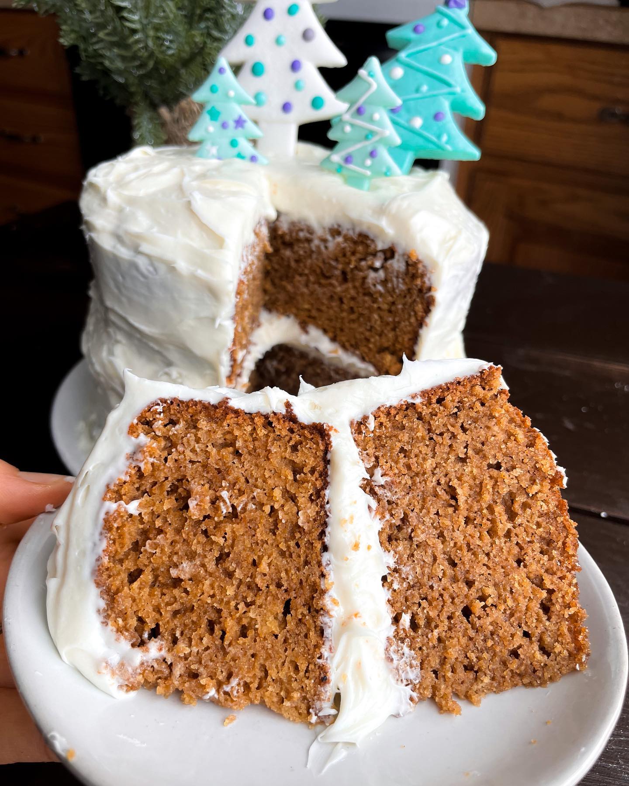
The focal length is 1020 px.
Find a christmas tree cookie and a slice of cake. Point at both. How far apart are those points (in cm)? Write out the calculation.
Christmas tree cookie: pixel (365, 129), depth ≈ 39.0 cm
Slice of cake: pixel (319, 549), depth ≈ 25.0 cm
Difference in the image plane ≈ 14.0 cm
Depth difference = 39.0 - 25.0 = 14.0 cm
Distance = √(difference in the image plane² + depth difference²) = √(14.0² + 14.0²) = 19.8 cm
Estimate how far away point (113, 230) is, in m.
0.376
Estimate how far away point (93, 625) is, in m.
0.243
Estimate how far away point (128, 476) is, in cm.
24.8
